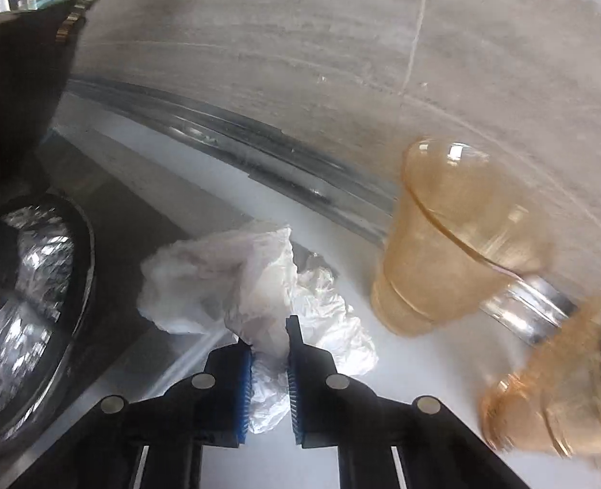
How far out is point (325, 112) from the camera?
18.1 centimetres

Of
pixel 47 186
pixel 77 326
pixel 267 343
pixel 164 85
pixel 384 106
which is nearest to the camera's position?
pixel 267 343

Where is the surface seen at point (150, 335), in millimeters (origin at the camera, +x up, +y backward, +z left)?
(-47, -134, 77)

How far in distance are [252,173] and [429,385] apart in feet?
0.620

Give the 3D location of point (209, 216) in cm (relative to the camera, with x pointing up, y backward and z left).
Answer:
(1.9, -19.0, 6.0)

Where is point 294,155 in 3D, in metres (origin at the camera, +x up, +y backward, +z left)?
(0.065, -0.210, 0.004)

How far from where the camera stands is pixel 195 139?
242 millimetres

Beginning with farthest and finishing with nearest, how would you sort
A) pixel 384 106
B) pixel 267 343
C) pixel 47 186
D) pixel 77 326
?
pixel 47 186 > pixel 384 106 > pixel 77 326 > pixel 267 343

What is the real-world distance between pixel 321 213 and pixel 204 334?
112 mm

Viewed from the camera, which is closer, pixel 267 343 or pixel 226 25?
pixel 267 343

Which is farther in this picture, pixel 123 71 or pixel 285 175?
pixel 123 71

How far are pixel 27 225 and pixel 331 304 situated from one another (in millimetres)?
203

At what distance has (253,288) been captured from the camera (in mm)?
105

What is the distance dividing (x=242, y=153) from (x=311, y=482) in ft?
0.738

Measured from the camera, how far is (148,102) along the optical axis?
0.263 m

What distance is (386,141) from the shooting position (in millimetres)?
169

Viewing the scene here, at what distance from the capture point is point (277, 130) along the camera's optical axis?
212mm

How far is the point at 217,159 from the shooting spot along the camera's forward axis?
0.758 ft

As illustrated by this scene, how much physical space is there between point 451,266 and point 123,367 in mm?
156

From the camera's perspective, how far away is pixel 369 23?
0.123 metres

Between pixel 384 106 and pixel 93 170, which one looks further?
pixel 93 170

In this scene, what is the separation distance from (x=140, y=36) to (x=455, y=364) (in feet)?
1.251

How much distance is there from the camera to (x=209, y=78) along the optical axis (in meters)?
0.212
